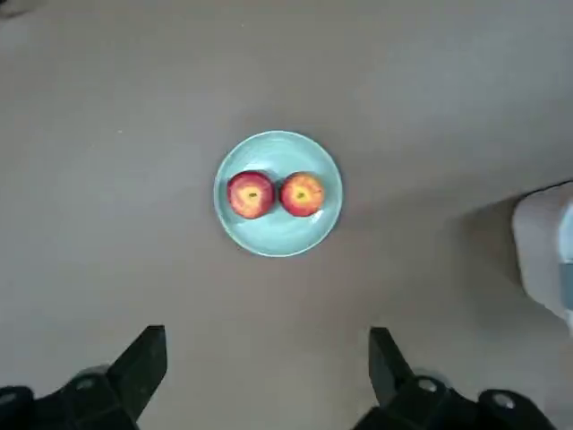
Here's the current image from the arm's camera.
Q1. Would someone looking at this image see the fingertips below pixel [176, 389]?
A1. No

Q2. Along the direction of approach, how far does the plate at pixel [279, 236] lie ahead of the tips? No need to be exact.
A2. About 0.42 meters

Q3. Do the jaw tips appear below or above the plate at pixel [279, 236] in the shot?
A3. Below

